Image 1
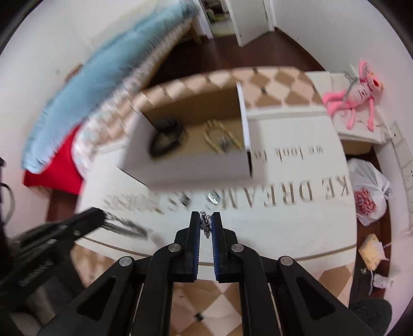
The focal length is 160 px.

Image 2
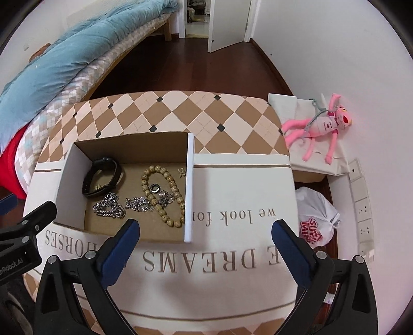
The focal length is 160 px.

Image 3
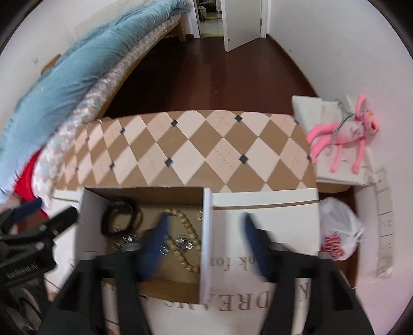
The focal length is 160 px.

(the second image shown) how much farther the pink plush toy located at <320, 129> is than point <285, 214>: 33.9 cm
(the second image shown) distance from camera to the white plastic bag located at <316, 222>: 48.3 cm
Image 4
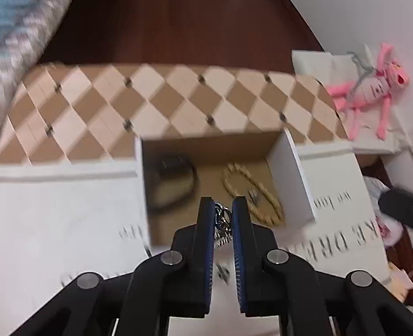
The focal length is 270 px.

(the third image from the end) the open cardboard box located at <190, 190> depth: 15.1 cm
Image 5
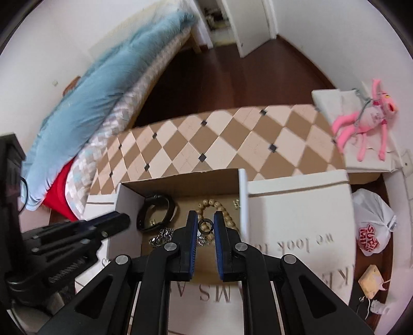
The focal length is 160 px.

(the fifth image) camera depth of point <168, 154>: 31.2 cm
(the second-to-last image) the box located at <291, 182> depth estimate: 32.3 cm
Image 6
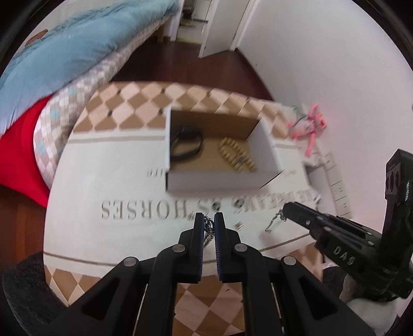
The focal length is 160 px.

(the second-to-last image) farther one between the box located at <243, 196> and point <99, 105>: point <99, 105>
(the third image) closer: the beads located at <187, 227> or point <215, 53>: the beads located at <187, 227>
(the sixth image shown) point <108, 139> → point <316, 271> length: 53.8 cm
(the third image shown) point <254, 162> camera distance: 24.4 cm
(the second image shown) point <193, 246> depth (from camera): 19.5 cm
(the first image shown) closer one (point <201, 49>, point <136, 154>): point <136, 154>
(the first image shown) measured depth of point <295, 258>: 15.7 cm
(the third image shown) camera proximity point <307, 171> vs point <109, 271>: point <109, 271>
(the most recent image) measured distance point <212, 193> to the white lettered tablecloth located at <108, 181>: 18.5 cm
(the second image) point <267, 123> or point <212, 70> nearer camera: point <267, 123>
